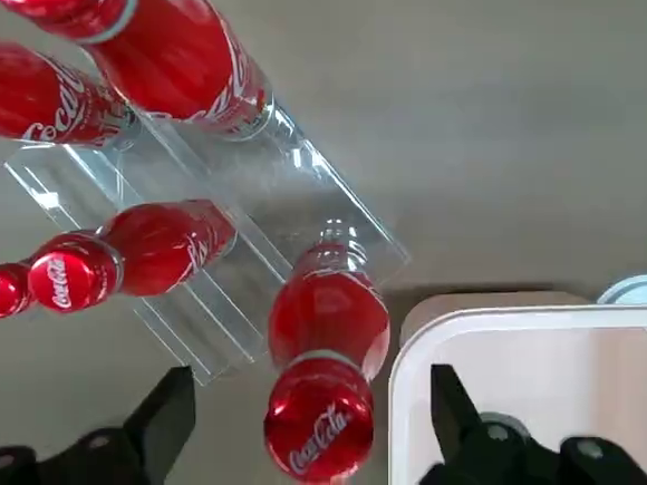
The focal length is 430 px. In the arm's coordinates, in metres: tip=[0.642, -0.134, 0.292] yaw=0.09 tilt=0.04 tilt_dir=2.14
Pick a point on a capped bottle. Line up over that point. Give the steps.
Capped bottle: pixel (328, 397)
Where the gripper would land: (315, 370)
Error right in the image ≈ 0.007 m
Error up in the image ≈ 0.013 m, after correcting for the viewing angle (in raw pixels, the point is below the landing spot)
Image right, in the arm's axes = (cos(yaw), sin(yaw)) = (cos(0.09), sin(0.09)) = (0.996, 0.090)
Image up, in the arm's axes = (-sin(yaw), cos(yaw)) = (-0.090, 0.996)
Move = error right * image right + error up * image up = 0.007 * (0.996, 0.090) + 0.013 * (-0.090, 0.996) = (0.006, 0.014) m
Target = tip + move = (0.642, -0.134) + (0.006, 0.014) = (0.648, -0.120) m
Length of the move = sqrt(0.006^2 + 0.014^2) = 0.015 m
Lined up before moving (within 0.02 m)? 0.015 < 0.02, so yes
